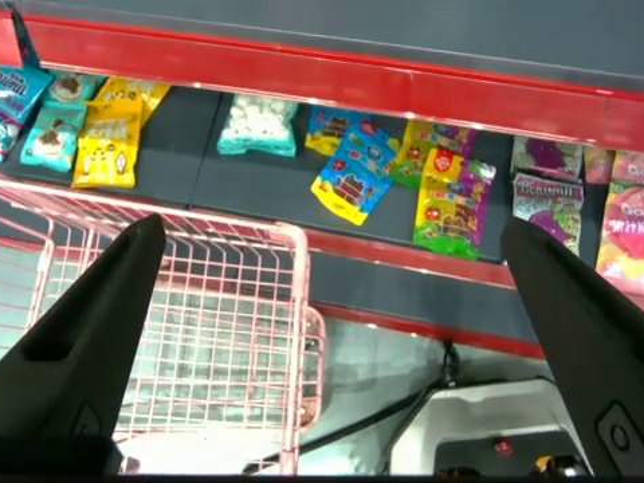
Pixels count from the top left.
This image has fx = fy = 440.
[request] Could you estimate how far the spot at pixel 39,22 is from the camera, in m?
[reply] 0.34 meters
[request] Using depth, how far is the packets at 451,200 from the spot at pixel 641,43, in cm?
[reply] 39 centimeters
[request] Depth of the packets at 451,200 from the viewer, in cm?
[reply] 69 centimeters
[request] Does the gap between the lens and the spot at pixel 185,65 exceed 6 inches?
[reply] yes
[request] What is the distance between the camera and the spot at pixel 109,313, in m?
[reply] 0.09 meters
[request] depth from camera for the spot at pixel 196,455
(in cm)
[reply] 105 centimeters
